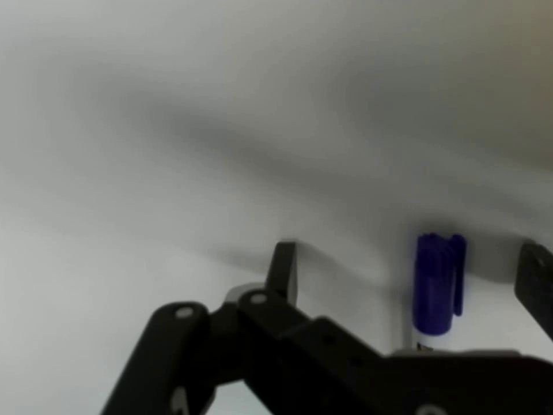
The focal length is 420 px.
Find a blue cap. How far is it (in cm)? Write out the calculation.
Location: (434, 283)
Endpoints: (435, 335), (441, 236)
Size in the image = sqrt((441 - 435)**2 + (335 - 236)**2) = 99 px
Real size ~ 3.9 cm
Depth = focal length * real size / size in the image = 420 * 3.9 / 99 = 16.5 cm
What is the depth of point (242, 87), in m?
0.134
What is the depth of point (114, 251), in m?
0.169
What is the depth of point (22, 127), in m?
0.144
